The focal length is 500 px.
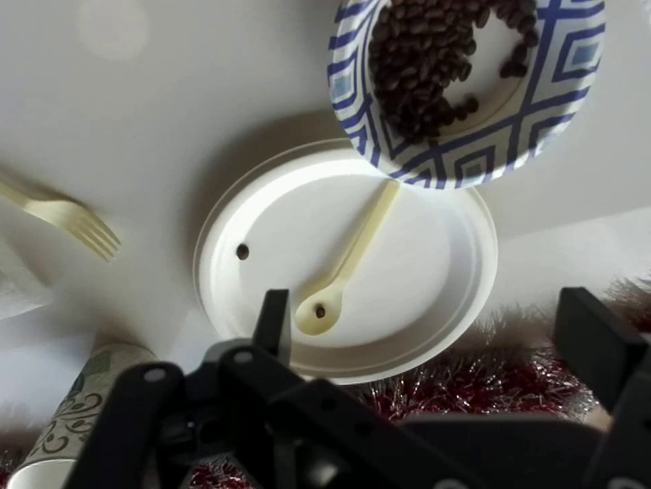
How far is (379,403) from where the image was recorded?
1.474 feet

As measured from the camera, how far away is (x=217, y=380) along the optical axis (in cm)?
11.2

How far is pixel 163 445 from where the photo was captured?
0.306 feet

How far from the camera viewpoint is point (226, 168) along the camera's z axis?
0.335 metres

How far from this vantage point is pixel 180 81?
30.2 centimetres

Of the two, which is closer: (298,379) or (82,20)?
(298,379)

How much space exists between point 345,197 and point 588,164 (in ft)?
0.566

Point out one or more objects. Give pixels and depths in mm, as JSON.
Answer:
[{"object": "pale spoon", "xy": [357, 248], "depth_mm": 370}, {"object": "plate", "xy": [420, 281], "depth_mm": 396}]

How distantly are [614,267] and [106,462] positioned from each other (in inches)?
16.50

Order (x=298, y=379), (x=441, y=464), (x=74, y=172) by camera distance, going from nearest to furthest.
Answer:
(x=441, y=464) < (x=298, y=379) < (x=74, y=172)

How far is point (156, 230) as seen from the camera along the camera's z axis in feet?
1.174

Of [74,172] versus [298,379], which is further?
[74,172]

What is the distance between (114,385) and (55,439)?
27.2 cm

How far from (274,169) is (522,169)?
0.562 feet

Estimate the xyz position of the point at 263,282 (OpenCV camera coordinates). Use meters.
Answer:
(-0.047, 0.029, 0.379)

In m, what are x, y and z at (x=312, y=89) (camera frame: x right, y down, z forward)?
(-0.008, -0.096, 0.309)

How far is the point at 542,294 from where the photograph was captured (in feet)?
1.359

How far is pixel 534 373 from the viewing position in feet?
1.469
